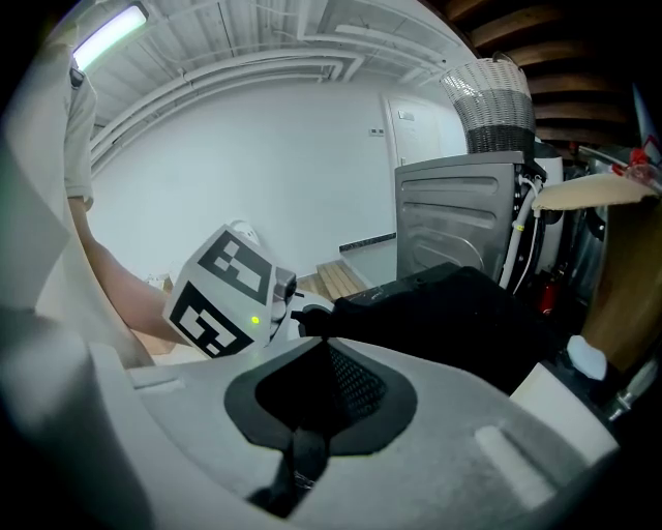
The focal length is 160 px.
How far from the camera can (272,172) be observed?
1566 mm

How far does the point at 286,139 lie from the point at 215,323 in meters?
2.02

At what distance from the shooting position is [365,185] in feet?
6.20

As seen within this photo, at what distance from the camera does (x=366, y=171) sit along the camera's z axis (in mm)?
1821

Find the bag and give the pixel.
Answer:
[465, 322]

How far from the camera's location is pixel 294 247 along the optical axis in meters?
1.94

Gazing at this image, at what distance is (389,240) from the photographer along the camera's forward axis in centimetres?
226.4

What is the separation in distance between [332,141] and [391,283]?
76.48 inches

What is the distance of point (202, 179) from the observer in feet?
4.50

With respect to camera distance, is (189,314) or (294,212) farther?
(294,212)

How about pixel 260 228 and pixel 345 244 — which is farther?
pixel 345 244

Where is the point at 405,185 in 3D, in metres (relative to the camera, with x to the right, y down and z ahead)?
(0.346, -0.334, 0.606)

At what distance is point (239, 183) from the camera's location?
59.56 inches

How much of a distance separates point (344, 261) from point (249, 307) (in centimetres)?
192.9

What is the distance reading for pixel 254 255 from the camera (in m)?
0.13

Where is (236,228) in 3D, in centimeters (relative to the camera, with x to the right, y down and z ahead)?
(-101.0, -37.7, 159.4)

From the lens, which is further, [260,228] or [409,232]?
[260,228]

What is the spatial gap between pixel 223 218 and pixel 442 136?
137.35 inches
